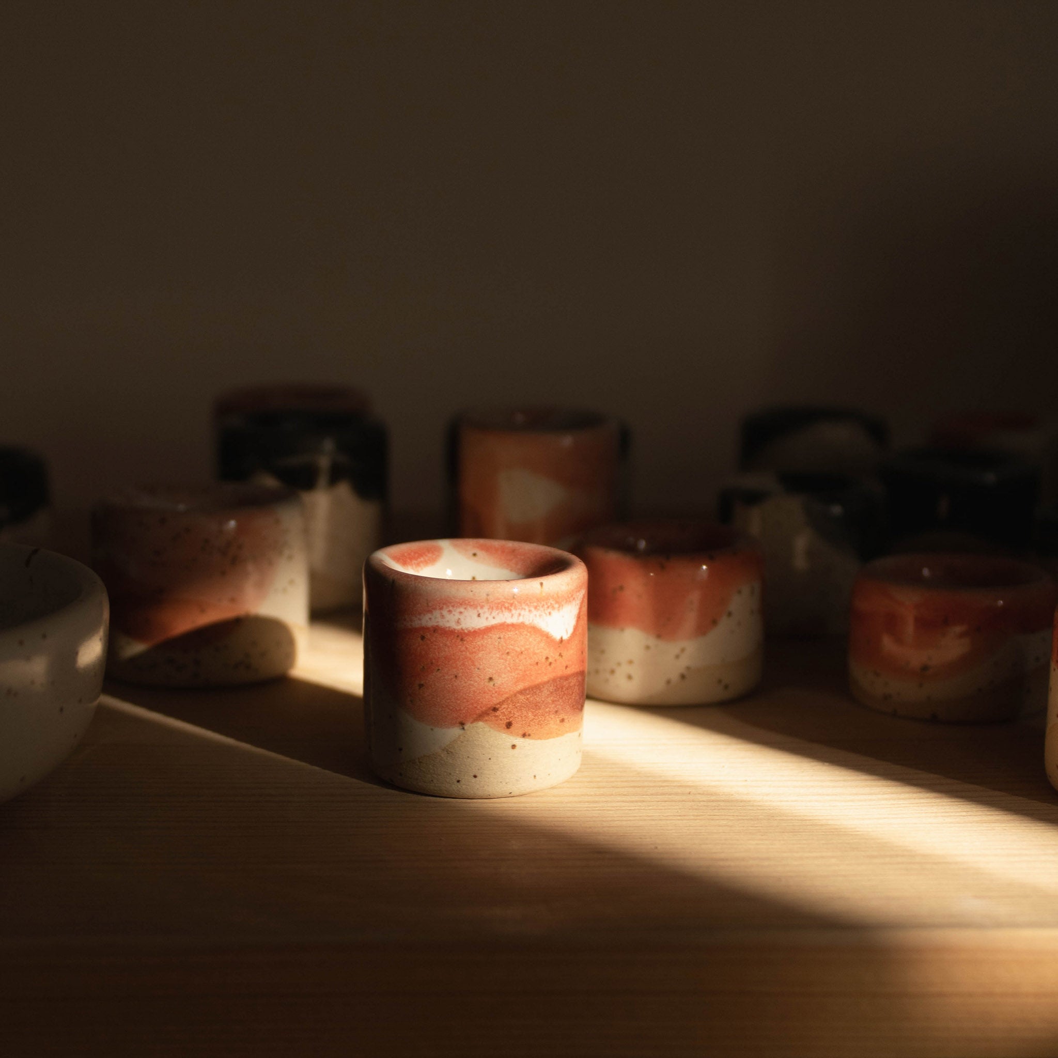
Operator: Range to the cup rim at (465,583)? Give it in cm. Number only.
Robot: 52.0
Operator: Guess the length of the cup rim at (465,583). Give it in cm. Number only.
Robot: 6.4
